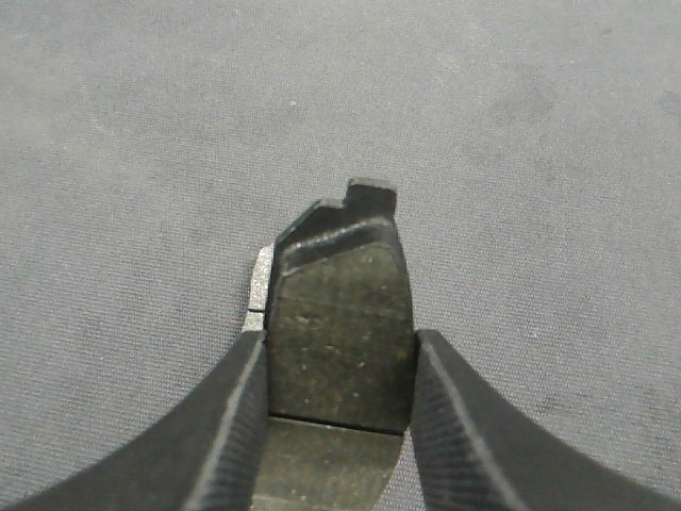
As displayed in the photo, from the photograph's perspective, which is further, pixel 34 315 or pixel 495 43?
pixel 495 43

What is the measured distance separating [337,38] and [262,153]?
126 millimetres

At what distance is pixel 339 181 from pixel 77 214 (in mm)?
174

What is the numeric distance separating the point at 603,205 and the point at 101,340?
320 mm

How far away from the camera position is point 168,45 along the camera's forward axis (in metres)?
0.42

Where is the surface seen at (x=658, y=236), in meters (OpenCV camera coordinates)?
(0.197, 0.000, 0.330)

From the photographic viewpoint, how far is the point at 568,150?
364 millimetres

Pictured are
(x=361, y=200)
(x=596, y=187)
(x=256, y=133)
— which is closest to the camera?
(x=361, y=200)

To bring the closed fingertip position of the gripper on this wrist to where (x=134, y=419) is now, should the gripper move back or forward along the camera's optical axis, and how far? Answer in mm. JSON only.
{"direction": "forward", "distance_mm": 163}

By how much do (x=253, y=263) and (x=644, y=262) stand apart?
0.782 feet

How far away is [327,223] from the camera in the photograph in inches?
4.47

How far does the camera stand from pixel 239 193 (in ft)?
1.16

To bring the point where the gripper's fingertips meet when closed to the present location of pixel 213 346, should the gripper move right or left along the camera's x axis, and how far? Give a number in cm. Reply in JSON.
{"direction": "left", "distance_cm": 7.4}

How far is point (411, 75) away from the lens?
40.2 centimetres

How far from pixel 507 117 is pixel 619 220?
10.4 cm

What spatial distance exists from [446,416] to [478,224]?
0.847ft

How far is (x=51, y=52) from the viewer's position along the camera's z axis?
422 millimetres

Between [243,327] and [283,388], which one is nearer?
[283,388]

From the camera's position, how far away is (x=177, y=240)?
1.103 feet

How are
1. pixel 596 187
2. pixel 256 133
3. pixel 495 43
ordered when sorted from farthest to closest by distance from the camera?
pixel 495 43, pixel 256 133, pixel 596 187

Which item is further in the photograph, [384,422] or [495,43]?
[495,43]

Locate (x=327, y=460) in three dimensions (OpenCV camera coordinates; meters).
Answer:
(-0.003, 0.052, 0.122)

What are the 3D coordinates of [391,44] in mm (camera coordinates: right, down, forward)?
(39, -152, 419)

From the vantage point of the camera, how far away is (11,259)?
0.33 m

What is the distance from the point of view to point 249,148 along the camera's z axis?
0.37 m

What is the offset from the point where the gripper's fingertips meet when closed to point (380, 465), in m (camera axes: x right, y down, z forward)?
(0.009, 0.024, 0.003)

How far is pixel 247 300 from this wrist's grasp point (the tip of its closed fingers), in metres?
0.20
